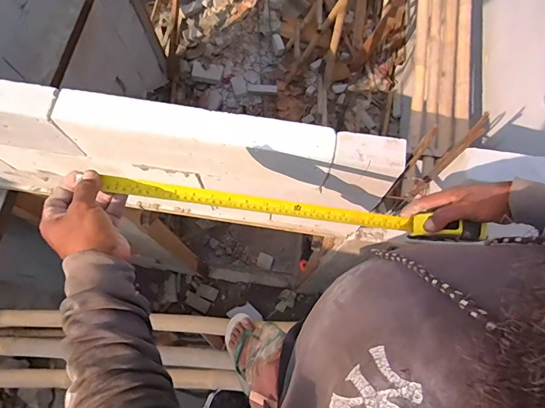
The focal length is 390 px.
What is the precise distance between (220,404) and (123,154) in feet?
4.198

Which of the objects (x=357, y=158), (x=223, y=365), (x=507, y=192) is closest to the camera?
(x=507, y=192)

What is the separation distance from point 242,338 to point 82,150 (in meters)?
0.831

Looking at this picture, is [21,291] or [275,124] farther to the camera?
[21,291]

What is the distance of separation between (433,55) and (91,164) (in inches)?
66.66

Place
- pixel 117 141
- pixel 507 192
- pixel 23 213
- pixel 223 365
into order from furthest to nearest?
pixel 23 213, pixel 223 365, pixel 117 141, pixel 507 192

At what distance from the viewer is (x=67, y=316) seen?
0.399 metres

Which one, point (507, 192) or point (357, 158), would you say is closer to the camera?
point (507, 192)

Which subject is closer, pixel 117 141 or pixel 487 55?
pixel 117 141

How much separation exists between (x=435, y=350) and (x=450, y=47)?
202.5 cm

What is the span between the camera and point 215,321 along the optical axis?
1455 mm

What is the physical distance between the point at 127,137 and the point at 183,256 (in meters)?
1.932

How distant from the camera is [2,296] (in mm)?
2249

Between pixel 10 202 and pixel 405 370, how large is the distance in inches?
70.86

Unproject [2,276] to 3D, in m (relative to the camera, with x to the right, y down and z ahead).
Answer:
(-1.536, 0.414, 2.250)

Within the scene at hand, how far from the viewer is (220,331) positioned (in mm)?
1431

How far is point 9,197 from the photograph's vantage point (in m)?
1.581

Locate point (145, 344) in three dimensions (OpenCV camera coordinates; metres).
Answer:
(-0.133, 0.149, 0.413)

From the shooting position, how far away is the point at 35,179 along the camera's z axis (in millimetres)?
1295

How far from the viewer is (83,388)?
0.365 m

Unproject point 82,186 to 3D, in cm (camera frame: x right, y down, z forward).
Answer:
(-22.8, -2.1, 47.3)

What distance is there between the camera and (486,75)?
2120 millimetres

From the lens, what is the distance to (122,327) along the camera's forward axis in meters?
0.404
